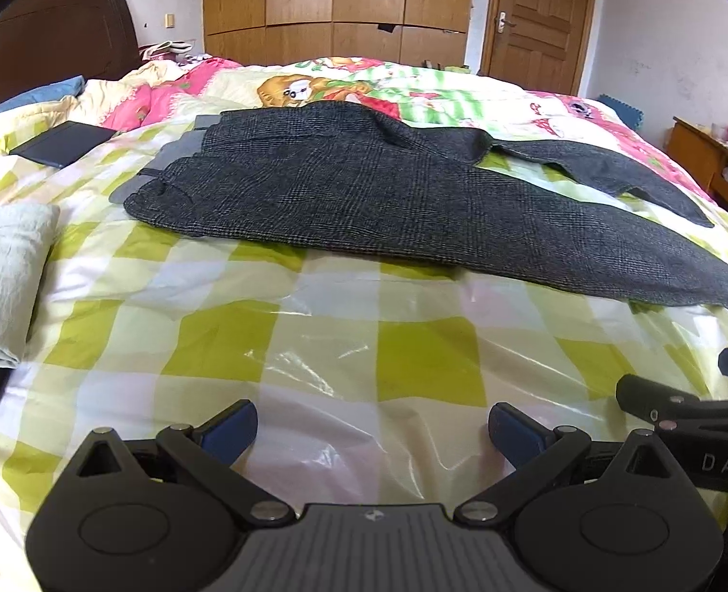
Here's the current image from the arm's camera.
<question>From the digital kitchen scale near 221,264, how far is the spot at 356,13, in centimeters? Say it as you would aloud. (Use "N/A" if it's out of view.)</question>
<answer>N/A</answer>
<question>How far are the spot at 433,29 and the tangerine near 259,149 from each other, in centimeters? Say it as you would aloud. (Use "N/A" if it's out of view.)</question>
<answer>N/A</answer>
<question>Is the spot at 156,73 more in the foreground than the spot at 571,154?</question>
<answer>no</answer>
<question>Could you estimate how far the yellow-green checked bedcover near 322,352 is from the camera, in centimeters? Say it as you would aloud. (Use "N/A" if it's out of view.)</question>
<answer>eighteen centimetres</answer>
